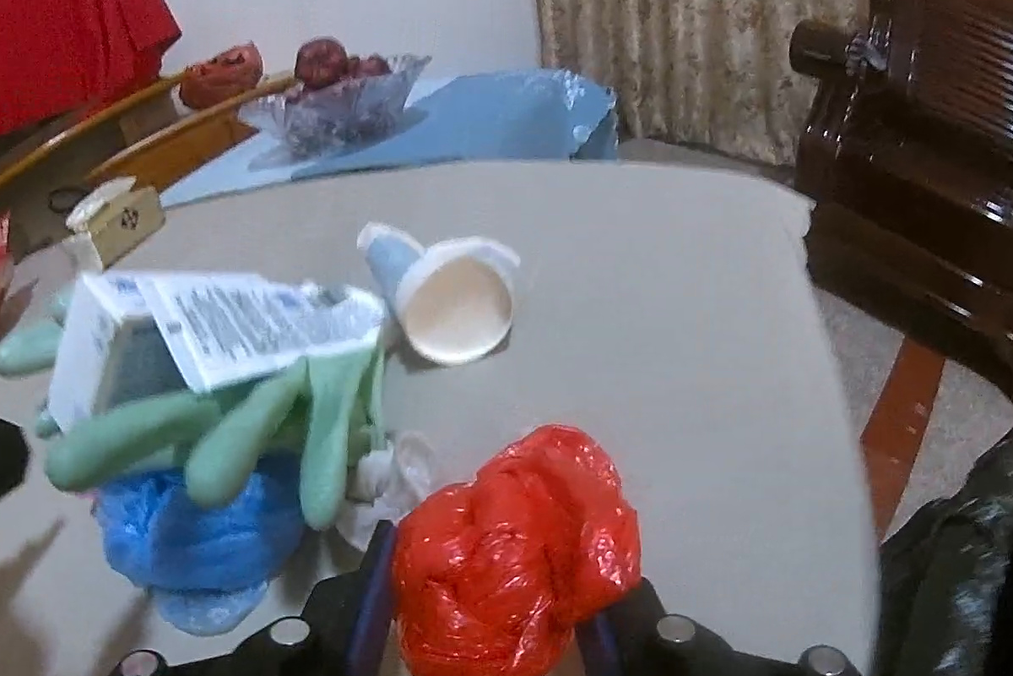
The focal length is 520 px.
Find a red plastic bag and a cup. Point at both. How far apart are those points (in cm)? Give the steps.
Red plastic bag: at (511, 557), depth ≈ 10.0 cm
Cup: at (449, 294), depth ≈ 21.5 cm
Difference in the image plane ≈ 7.8 cm
Depth difference = 21.5 − 10.0 = 11.5 cm
Straight-line distance = √(difference in the image plane² + depth difference²) = √(7.8² + 11.5²) = 13.9 cm
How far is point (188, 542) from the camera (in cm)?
14.8
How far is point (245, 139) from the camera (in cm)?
114.4
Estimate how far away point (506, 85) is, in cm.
74.8
